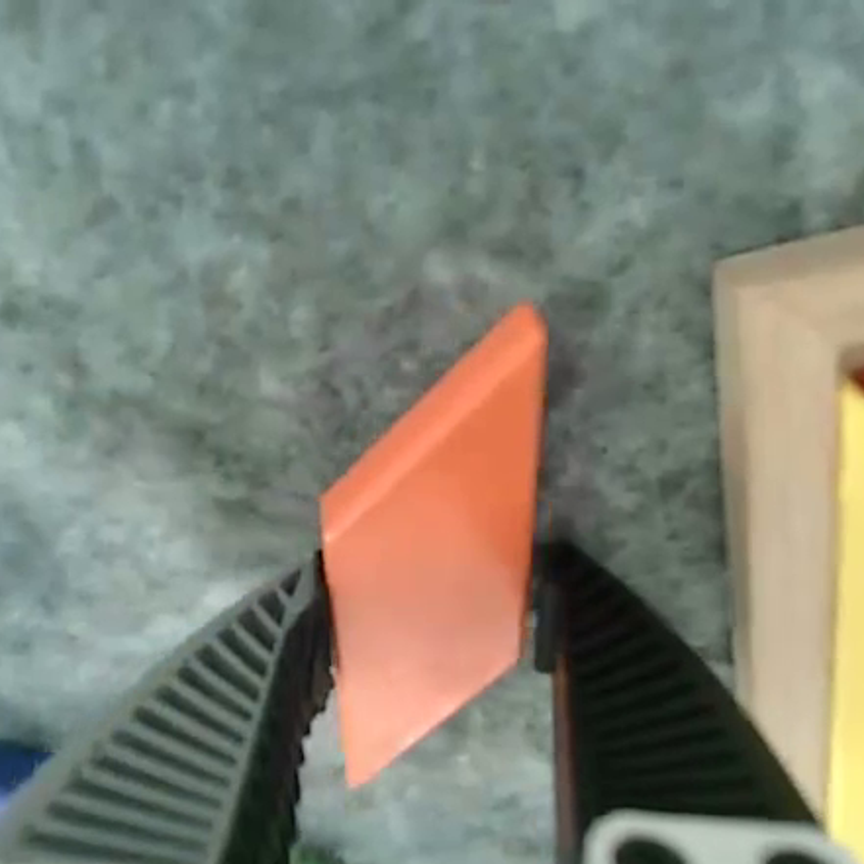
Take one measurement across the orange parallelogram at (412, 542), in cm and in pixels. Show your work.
True span ≈ 2.5 cm
Endpoints: (322, 536), (531, 552)
Apparent span = √((531 - 322)² + (552 - 536)²) = 210 px
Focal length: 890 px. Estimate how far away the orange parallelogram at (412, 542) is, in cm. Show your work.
Depth = focal length × true span / apparent span = 890 × 2.5 / 210 = 10.6 cm
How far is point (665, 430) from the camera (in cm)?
10.1
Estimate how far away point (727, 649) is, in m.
0.119
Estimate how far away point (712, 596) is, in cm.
11.4
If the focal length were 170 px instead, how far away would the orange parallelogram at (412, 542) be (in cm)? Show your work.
Depth = focal length × true span / apparent span = 170 × 2.5 / 210 = 2.0 cm
